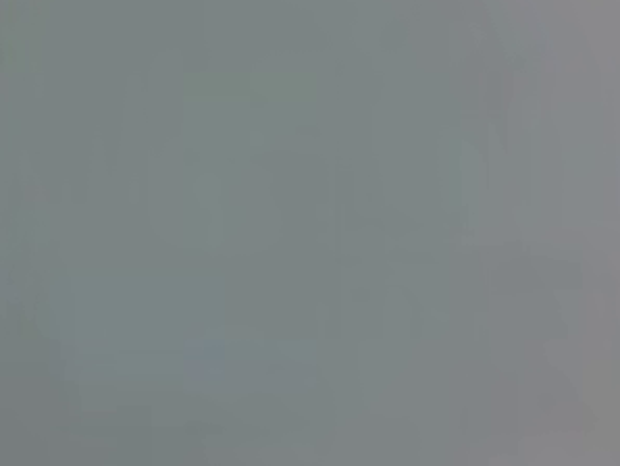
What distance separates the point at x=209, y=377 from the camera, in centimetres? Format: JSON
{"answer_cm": 40.0}
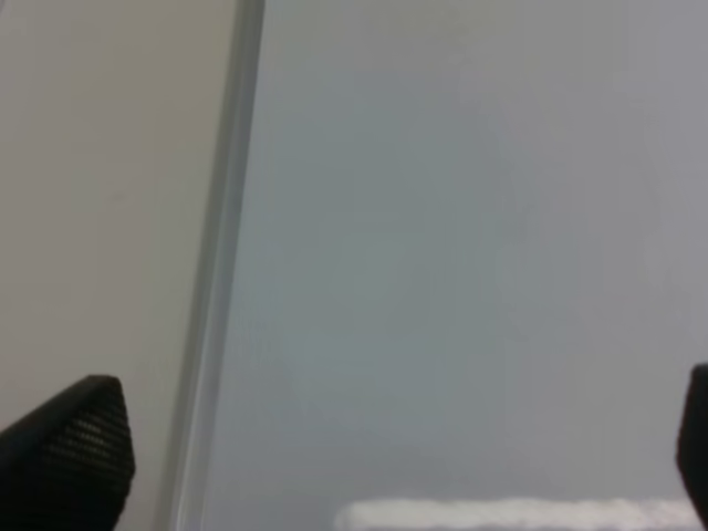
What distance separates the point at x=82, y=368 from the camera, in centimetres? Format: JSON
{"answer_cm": 41.6}
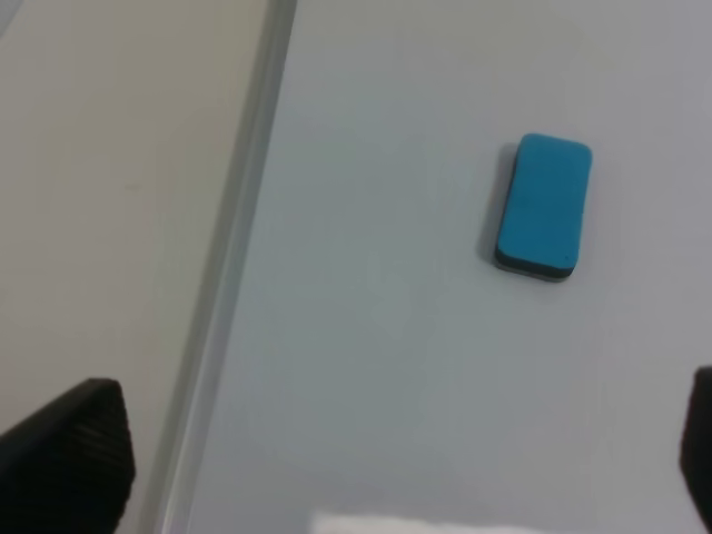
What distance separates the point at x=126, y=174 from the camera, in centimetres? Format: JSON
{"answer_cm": 47.0}
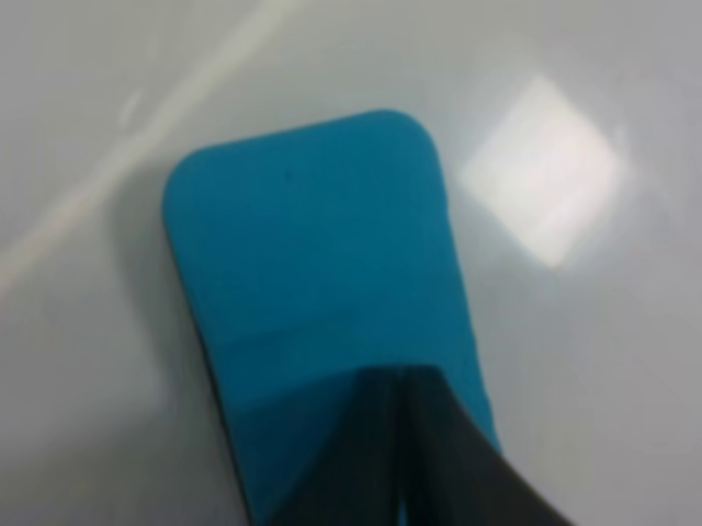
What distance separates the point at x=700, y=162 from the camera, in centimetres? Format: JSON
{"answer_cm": 16.5}
